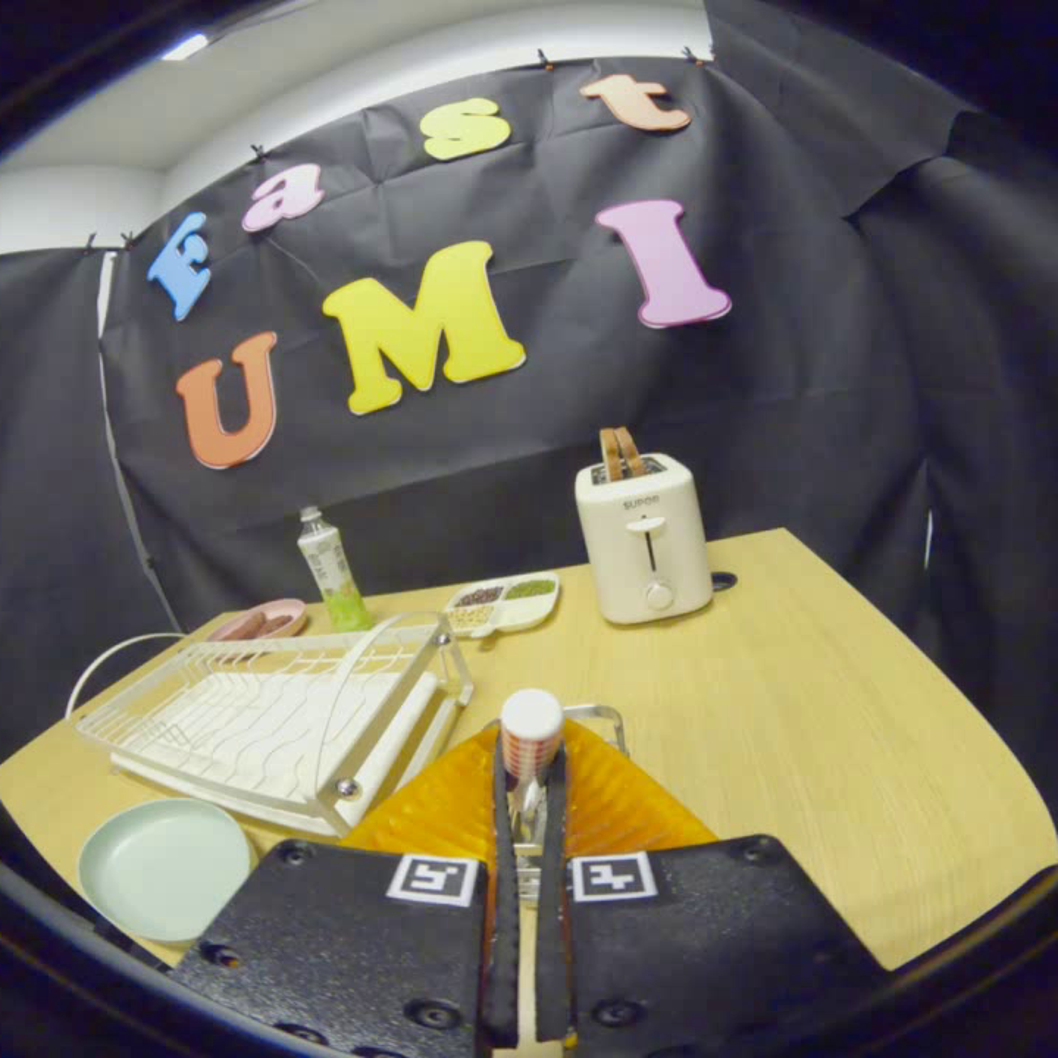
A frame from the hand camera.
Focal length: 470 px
**To pick up the toaster near (x=639, y=512), how wide is it across? [millimetres] Number only.**
117

